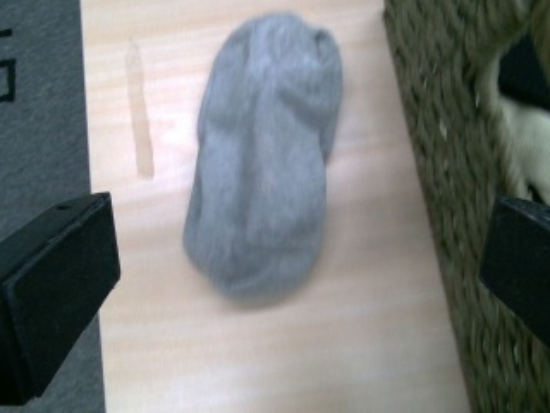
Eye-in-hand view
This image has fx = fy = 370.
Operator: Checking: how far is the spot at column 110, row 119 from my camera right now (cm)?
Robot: 21.7
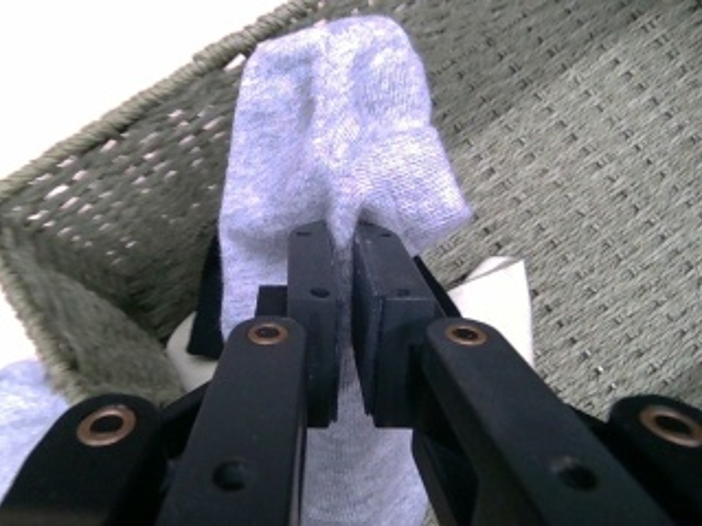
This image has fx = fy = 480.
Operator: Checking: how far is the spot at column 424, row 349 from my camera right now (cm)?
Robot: 7.9
